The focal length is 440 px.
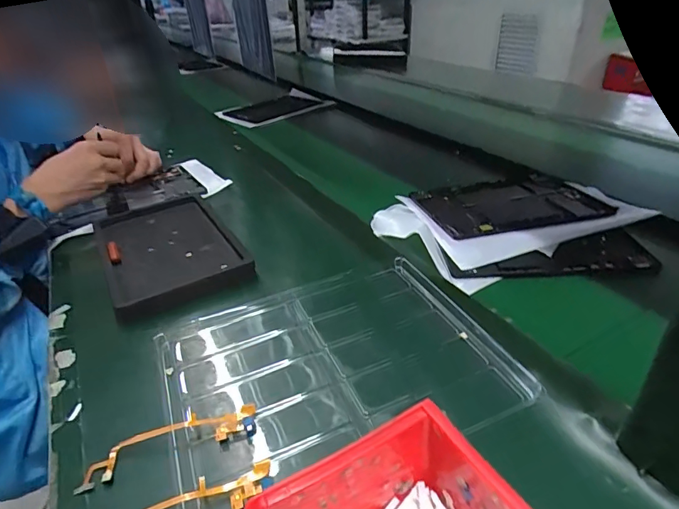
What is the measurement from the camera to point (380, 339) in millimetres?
413

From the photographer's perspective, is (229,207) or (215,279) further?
(229,207)

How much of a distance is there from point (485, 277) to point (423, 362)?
0.17m

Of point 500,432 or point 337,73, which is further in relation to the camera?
point 337,73

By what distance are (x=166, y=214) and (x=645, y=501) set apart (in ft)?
2.11

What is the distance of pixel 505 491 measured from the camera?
0.22 metres

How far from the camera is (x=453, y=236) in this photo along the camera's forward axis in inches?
22.26

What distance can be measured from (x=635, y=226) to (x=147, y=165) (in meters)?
0.80

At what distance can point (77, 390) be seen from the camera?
0.40 metres

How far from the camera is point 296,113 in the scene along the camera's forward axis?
4.246 ft

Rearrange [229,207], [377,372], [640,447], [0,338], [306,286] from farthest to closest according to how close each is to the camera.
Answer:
[229,207] → [0,338] → [306,286] → [377,372] → [640,447]

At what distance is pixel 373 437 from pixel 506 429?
0.414 feet

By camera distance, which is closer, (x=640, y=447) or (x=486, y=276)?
(x=640, y=447)

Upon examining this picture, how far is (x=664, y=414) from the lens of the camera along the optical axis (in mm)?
267

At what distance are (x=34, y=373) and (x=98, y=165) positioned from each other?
0.34 metres

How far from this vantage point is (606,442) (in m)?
0.31

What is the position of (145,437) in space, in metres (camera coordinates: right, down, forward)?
(-0.146, 0.138, 0.335)

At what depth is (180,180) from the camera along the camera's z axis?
2.760 ft

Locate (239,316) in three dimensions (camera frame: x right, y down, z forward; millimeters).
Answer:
(-103, 64, 458)

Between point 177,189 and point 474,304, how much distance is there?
0.57 metres

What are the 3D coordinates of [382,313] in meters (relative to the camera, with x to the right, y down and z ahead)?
(0.042, 0.059, 0.442)

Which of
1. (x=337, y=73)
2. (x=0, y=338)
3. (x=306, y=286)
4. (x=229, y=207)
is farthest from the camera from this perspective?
(x=337, y=73)

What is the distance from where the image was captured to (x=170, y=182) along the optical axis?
84.0cm
